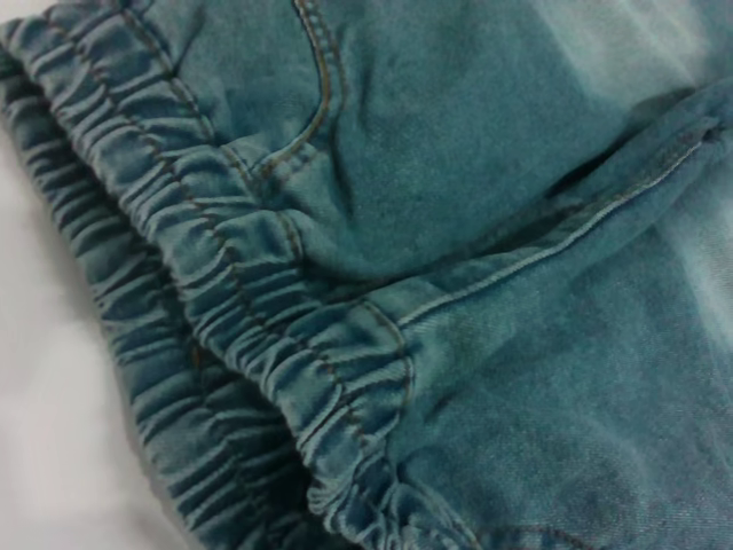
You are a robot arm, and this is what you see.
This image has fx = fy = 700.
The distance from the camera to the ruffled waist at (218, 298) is 0.20 m.
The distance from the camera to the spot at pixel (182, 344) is 0.20 m.
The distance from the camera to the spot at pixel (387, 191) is 0.25 m.
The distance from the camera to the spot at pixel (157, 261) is 0.20 m.
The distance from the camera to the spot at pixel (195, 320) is 0.20 m.
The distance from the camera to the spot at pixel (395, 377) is 0.21 m.
